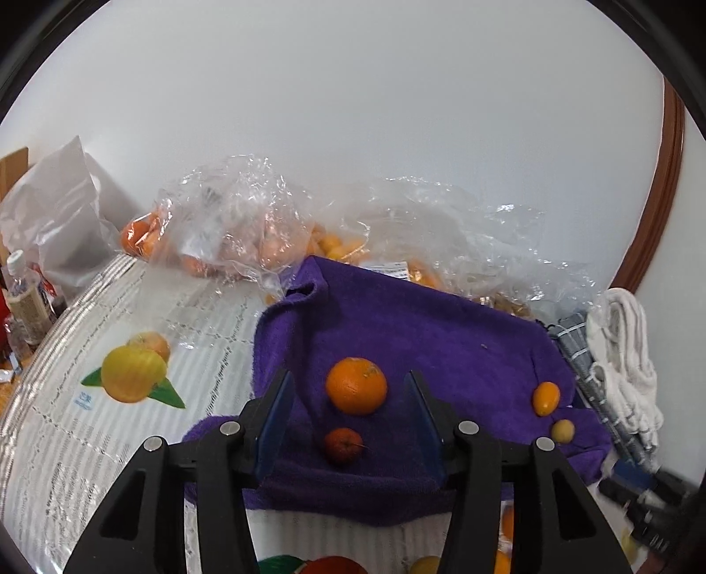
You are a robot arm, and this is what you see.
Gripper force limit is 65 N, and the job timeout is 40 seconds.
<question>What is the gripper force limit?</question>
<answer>The gripper force limit is 65 N.</answer>
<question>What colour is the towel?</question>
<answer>The towel is purple.</answer>
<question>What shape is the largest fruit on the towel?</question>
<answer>It is round.</answer>
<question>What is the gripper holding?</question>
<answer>The gripper is not holding anything.</answer>
<question>How much is the distance from the purple towel @ x=419, y=335 to the small red fruit @ x=343, y=445?</question>
<answer>Roughly 15.8 cm</answer>
